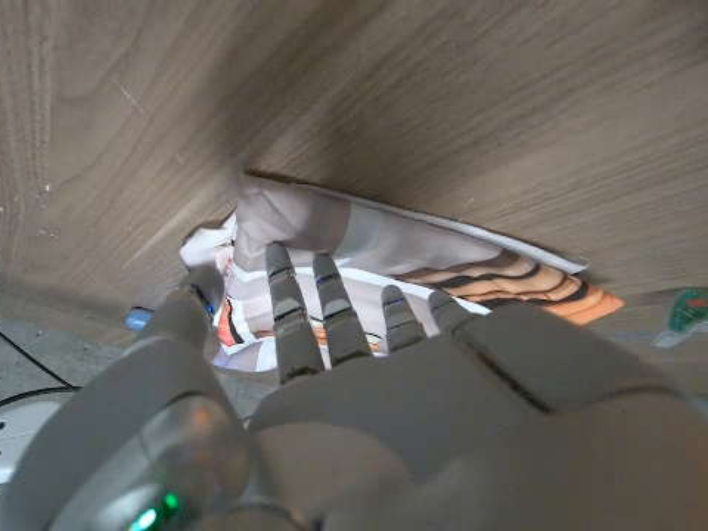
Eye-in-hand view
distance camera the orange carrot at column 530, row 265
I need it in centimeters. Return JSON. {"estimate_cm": null}
Can the camera see the fabric right now? Return JSON. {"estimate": true}
